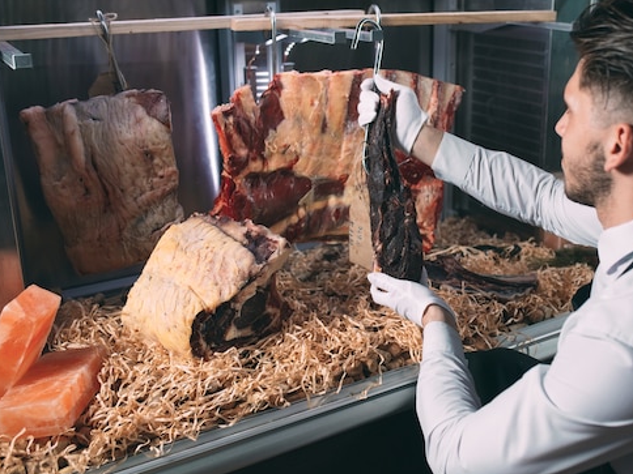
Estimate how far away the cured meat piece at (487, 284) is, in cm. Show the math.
Edges: (425, 266), (535, 289)
Physical size ~ 37.6 cm
Apparent size = sqrt((535 - 425)**2 + (289 - 266)**2) = 112 px
Focal length ~ 830 px
Distance from the camera = focal length * physical size / apparent size = 830 * 37.6 / 112 = 278.6 cm
